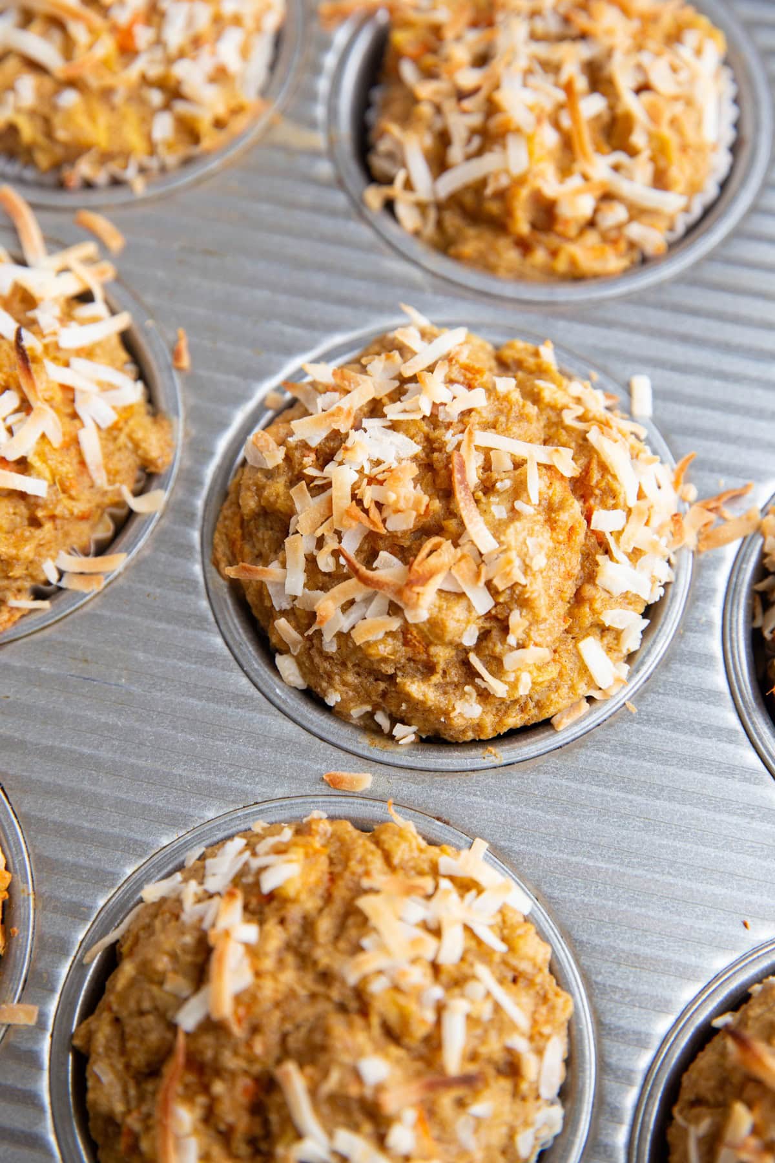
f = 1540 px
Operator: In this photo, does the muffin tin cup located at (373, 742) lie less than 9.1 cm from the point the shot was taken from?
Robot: No
